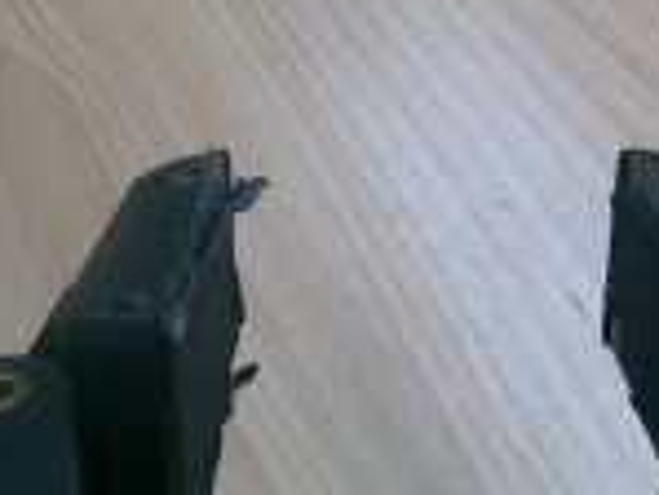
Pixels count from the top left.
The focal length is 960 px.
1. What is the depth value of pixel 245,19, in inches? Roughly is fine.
9 in
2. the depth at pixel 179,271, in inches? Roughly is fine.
3 in
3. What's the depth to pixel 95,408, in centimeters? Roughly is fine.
7 cm
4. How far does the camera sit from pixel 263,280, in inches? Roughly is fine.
8 in
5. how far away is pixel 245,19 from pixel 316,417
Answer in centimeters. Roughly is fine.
10 cm
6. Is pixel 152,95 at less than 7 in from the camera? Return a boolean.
false
